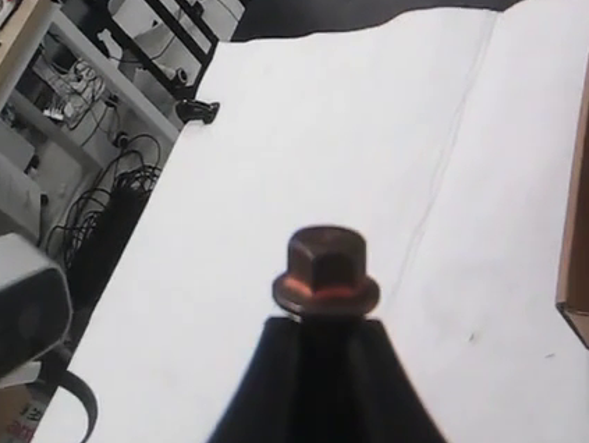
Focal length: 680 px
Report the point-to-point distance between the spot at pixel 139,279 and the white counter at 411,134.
About 273 mm.
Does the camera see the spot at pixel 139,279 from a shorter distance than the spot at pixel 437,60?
no
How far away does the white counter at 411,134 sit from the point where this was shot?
That's 474 mm.
